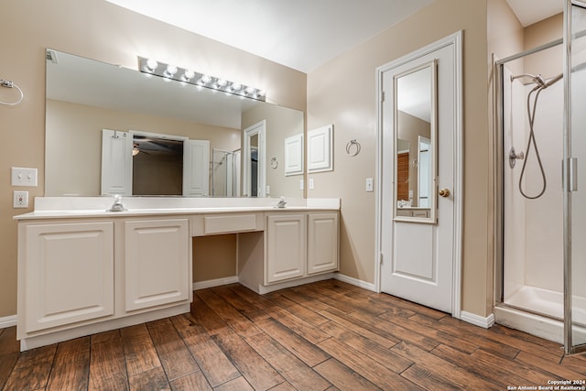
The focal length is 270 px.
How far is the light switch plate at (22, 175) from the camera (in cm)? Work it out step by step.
Edge pixels: (11, 176), (37, 176)
True size ≈ 18.4 cm
Apparent size = 37 - 11 = 26 px
Depth = focal length * true size / apparent size = 270 * 18.4 / 26 = 191.1 cm
